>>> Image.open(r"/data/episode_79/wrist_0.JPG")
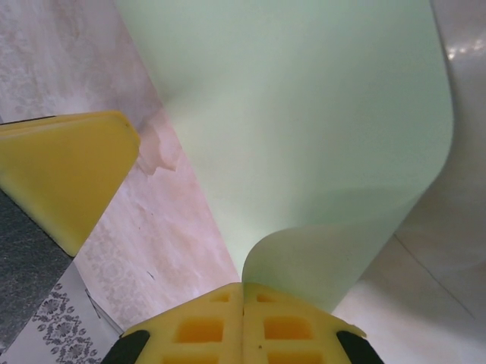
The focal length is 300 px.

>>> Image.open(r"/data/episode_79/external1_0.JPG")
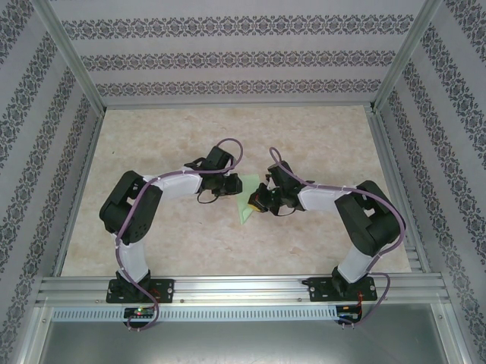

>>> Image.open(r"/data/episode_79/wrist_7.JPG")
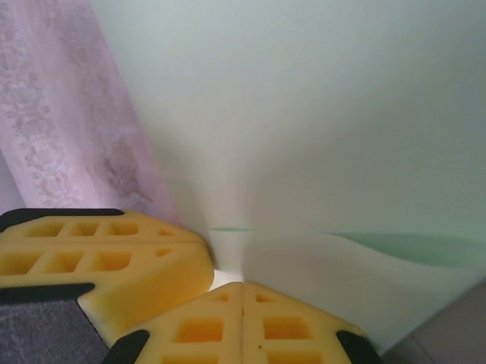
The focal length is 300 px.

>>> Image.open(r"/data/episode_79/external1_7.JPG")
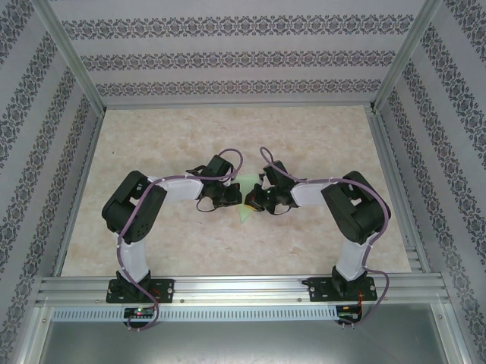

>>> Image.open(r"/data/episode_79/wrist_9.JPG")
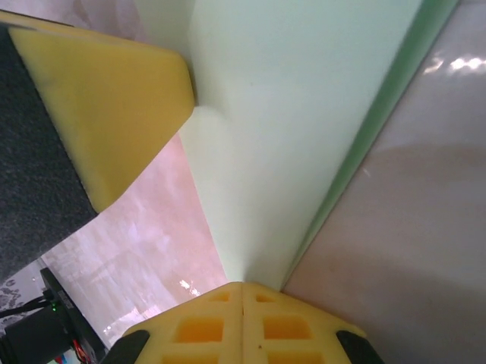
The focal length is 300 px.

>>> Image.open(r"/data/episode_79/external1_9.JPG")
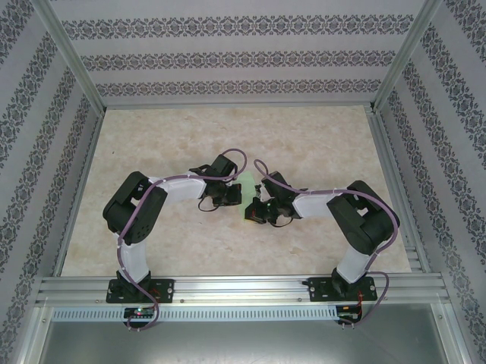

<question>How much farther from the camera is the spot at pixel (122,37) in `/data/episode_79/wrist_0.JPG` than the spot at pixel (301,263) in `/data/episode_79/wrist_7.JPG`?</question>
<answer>5.8 cm.</answer>
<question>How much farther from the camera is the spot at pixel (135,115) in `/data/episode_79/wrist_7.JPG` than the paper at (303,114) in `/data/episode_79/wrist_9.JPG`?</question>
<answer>4.3 cm.</answer>
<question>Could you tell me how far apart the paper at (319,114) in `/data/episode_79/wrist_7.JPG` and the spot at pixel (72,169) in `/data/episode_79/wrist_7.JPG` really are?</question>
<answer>Around 18.7 cm.</answer>
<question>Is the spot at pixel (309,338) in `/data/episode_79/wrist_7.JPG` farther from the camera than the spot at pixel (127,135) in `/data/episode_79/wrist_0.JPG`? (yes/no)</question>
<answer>No.</answer>
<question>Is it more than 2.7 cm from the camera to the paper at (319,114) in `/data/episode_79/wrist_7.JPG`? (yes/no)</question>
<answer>Yes.</answer>
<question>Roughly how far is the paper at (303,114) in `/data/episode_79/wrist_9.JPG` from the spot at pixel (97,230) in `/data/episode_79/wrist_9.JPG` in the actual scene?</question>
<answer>Around 17.5 cm.</answer>
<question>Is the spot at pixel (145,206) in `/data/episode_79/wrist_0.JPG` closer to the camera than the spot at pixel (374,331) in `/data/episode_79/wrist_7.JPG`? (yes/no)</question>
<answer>No.</answer>
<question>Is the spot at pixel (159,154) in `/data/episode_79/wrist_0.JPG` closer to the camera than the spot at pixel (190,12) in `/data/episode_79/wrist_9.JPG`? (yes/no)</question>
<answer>No.</answer>
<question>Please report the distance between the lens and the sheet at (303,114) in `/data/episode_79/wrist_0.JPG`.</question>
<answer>Around 8.1 cm.</answer>
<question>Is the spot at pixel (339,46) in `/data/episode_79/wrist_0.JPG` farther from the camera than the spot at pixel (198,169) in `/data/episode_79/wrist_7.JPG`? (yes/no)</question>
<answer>No.</answer>
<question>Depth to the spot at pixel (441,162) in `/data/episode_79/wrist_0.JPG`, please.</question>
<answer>Around 6.2 cm.</answer>
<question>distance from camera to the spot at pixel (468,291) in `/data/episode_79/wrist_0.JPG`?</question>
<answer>Around 6.8 cm.</answer>
